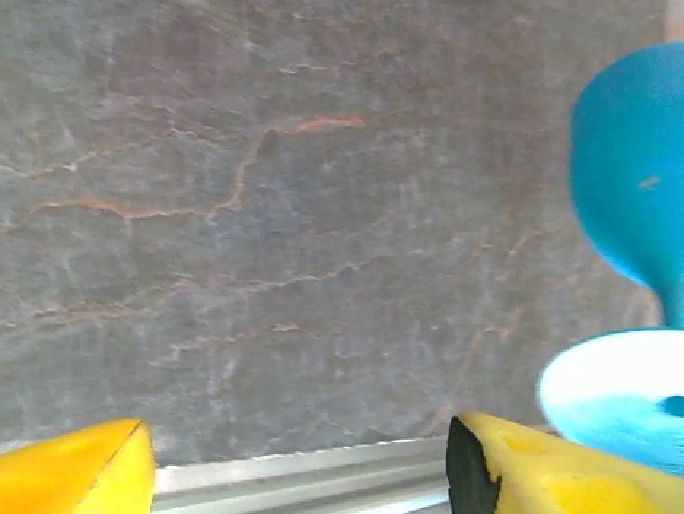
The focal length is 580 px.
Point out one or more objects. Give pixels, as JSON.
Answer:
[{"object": "blue glass", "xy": [668, 181]}]

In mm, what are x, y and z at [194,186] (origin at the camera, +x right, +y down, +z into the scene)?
(-68, -33, 259)

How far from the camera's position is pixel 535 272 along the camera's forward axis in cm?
50.9

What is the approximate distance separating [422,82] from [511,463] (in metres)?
0.337

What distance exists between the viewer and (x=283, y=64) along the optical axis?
294 millimetres

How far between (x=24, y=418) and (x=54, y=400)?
0.040ft

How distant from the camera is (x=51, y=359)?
0.710 ft

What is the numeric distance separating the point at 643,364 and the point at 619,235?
0.234ft

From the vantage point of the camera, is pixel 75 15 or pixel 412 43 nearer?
pixel 75 15

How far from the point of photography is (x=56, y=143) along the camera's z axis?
213 millimetres

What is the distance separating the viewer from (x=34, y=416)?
0.213 metres

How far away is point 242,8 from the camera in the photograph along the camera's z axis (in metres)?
0.273

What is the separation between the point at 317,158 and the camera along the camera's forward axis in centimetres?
31.4

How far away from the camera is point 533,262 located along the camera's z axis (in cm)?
50.4

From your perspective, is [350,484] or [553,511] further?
[350,484]

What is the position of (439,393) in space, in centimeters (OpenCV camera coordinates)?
(6.7, 9.5, 41.1)

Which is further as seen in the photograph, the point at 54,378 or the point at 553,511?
the point at 54,378

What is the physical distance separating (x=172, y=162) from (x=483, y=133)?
0.266m
